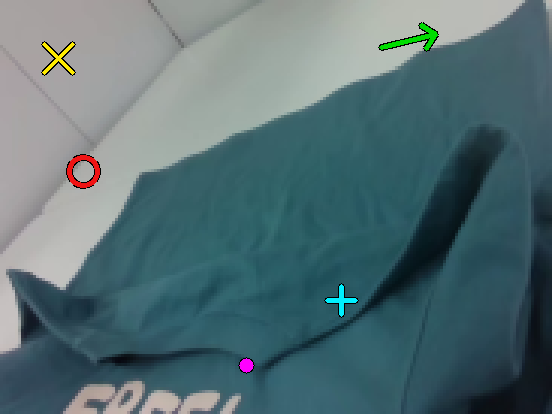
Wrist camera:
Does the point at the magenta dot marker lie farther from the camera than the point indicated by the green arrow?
no
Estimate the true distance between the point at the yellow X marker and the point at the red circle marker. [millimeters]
263 mm
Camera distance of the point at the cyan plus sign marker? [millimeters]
312 mm
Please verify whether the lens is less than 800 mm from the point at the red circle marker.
no
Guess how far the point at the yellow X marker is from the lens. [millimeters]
1095 mm
